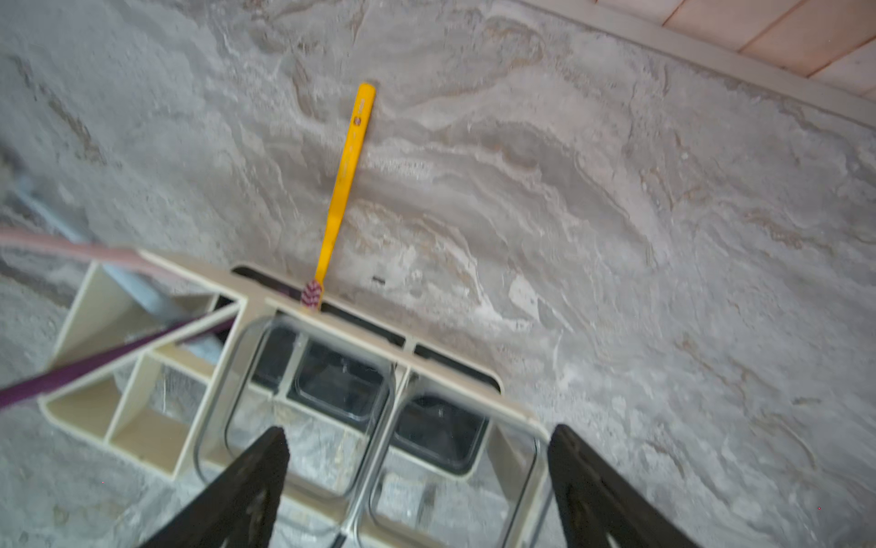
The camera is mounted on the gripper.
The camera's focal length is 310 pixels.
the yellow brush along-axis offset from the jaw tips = 0.130 meters
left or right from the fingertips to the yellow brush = Left
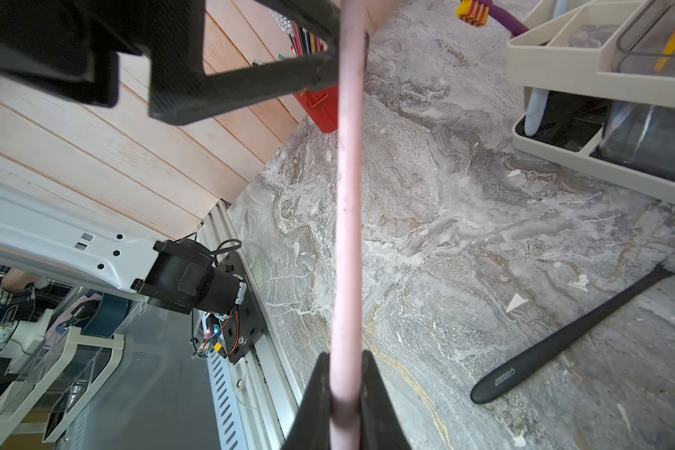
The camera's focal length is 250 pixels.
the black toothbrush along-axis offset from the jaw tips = 0.066 meters
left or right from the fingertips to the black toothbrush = Right
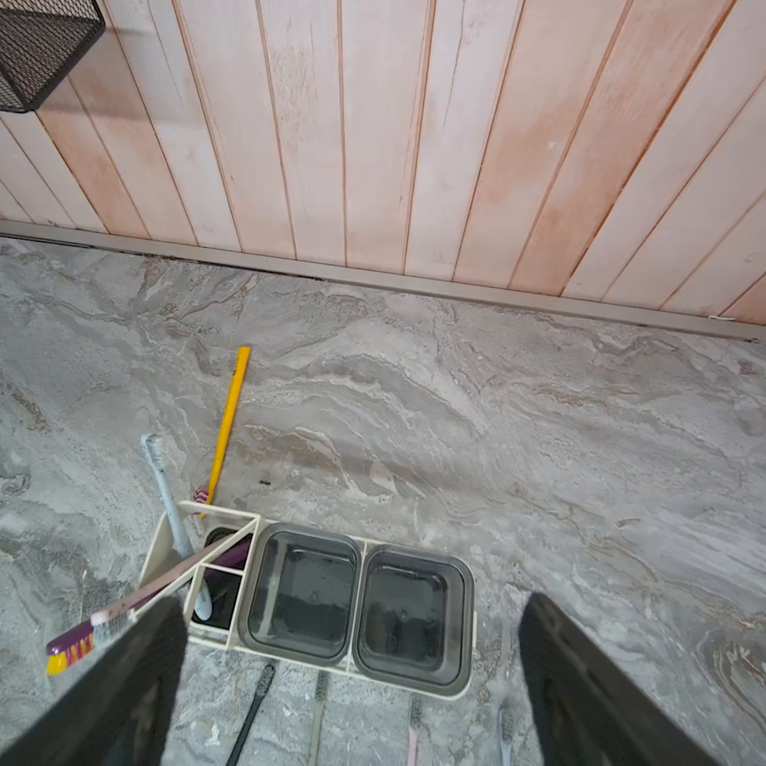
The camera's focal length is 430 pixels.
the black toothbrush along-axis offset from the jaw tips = 0.161 meters
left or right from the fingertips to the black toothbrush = Left
